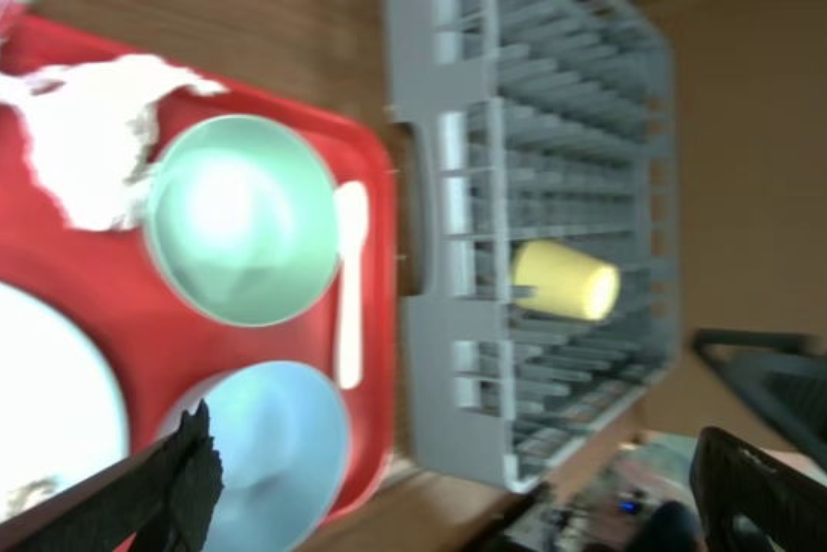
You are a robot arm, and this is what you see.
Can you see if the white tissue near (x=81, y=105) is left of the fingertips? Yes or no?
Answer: yes
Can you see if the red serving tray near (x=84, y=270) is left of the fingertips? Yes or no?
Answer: yes
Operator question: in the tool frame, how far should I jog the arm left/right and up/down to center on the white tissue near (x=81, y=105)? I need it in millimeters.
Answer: left 174mm, up 43mm
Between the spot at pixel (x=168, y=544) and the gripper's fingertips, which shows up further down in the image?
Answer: the spot at pixel (x=168, y=544)
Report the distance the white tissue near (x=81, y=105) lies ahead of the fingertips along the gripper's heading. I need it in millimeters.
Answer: 171mm
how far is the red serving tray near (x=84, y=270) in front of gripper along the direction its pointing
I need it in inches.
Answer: 6.3in
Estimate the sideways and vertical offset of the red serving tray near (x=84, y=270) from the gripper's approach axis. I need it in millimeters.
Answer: left 193mm, down 37mm
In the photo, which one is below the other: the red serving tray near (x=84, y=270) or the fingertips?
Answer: the fingertips
